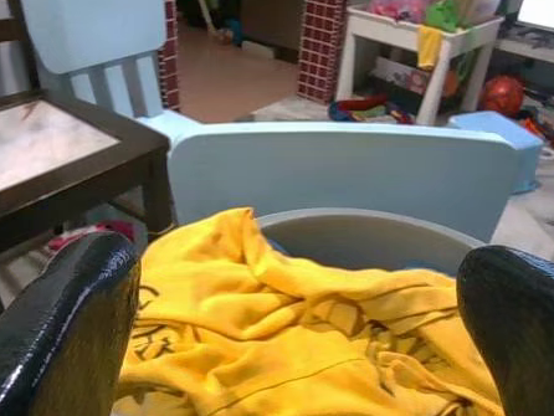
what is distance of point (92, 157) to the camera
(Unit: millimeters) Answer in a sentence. Point (92, 157) is at a depth of 881 millimeters.
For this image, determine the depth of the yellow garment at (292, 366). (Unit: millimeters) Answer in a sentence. Seen from the camera, the yellow garment at (292, 366) lies at a depth of 317 millimeters.
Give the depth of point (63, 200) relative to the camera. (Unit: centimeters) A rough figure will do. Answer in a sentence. From the lens, point (63, 200) is about 81 centimeters away.
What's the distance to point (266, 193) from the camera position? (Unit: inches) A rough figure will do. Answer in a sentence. Point (266, 193) appears at a camera distance of 22 inches.
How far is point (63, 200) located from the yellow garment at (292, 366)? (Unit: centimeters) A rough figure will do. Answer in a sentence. From point (63, 200) to the yellow garment at (292, 366) it is 61 centimeters.
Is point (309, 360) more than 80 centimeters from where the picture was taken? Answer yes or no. no
